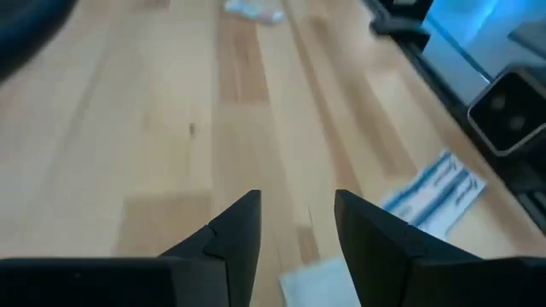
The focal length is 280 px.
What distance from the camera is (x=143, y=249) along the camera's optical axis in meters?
0.14

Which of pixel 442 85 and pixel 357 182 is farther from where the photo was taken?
pixel 442 85

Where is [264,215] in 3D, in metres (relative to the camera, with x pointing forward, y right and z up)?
(0.154, -0.006, -0.033)

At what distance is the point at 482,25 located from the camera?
218.1cm

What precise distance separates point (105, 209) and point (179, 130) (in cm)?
6.6

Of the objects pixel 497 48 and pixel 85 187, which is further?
pixel 497 48

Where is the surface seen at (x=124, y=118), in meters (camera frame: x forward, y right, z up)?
(0.189, -0.104, 0.026)

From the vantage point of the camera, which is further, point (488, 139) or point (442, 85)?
point (442, 85)

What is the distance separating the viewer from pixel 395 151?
19.3 centimetres

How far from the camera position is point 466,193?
0.18 meters

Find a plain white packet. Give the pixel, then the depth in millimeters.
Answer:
(315,280), 135 millimeters

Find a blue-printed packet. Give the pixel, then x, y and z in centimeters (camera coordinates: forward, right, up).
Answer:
(434, 192), at (17.4, 10.1, -2.3)

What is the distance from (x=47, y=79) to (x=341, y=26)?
0.28 m

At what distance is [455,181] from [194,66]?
0.21 metres

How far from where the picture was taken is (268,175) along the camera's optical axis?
0.562 ft

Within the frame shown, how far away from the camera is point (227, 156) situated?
177mm

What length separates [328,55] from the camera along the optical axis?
263 mm

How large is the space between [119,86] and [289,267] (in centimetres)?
18.0

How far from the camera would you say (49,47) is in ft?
0.76
